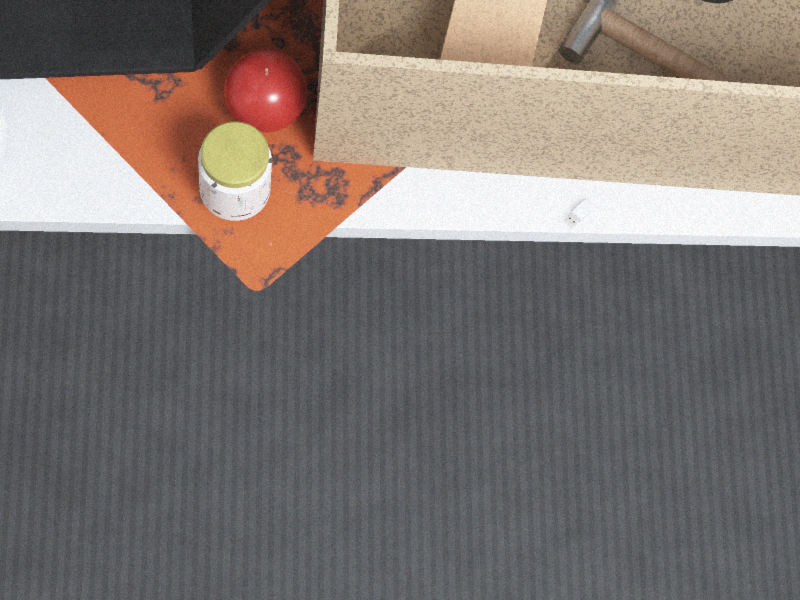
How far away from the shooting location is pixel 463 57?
1817 mm

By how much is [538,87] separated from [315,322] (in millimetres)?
860

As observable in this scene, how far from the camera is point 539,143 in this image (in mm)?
1805

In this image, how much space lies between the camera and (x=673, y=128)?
176.0cm

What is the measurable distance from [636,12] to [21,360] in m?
0.96

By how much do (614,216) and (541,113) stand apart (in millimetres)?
182

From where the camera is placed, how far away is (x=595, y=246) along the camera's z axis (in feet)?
8.38

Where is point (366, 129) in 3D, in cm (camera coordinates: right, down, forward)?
(-3.2, -16.4, 179.1)

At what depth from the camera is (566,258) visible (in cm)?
254.5

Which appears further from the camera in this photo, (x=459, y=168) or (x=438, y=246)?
(x=438, y=246)

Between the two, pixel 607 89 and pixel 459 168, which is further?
pixel 459 168

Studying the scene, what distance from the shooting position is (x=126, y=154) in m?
1.85

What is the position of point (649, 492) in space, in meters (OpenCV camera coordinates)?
(0.328, 0.253, 2.446)

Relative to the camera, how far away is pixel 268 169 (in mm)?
1777

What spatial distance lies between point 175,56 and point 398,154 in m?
0.25

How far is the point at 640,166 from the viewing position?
1.85m

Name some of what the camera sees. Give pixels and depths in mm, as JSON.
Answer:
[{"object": "USB stick", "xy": [579, 213], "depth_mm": 1863}]

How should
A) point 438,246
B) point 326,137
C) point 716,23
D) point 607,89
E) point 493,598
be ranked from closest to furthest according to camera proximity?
point 607,89 < point 326,137 < point 716,23 < point 493,598 < point 438,246
